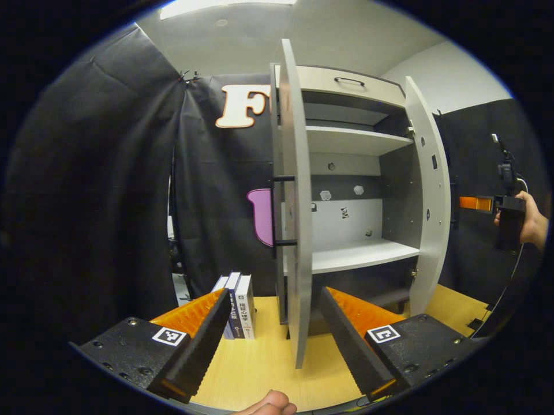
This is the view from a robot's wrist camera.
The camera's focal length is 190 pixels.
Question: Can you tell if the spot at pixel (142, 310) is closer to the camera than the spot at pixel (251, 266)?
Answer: yes

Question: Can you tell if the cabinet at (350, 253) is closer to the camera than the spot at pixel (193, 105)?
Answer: yes

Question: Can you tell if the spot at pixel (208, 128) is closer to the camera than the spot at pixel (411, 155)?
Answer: no

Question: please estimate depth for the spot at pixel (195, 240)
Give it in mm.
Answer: It's 713 mm away.

